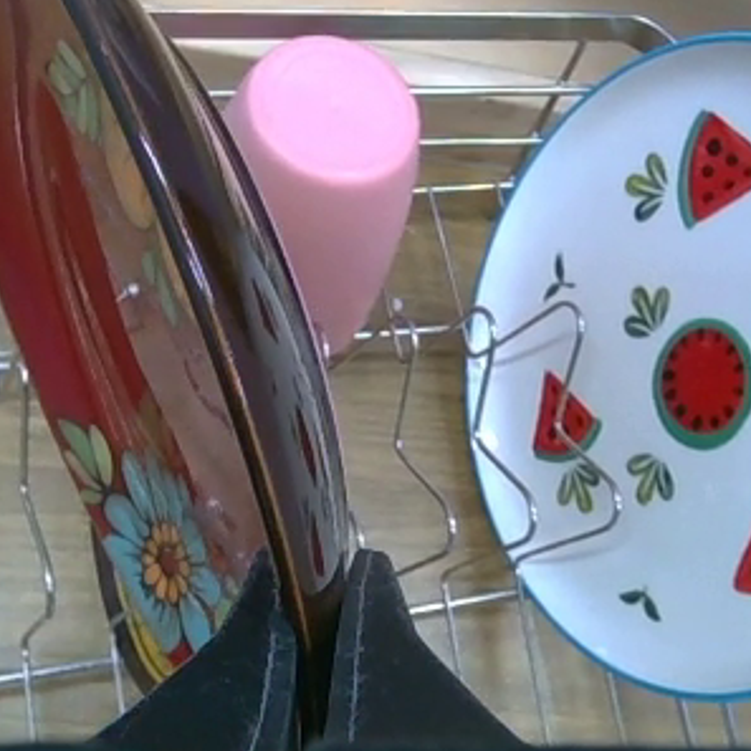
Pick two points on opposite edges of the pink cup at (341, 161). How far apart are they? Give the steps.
Real size ≈ 7.9 cm
Opposite edges: (290, 41), (388, 271)
Size in pixels = sqrt((388 - 290)^2 + (271 - 41)^2) = 250 px
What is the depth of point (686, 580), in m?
0.324
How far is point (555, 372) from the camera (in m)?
0.375
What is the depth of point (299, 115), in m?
0.284
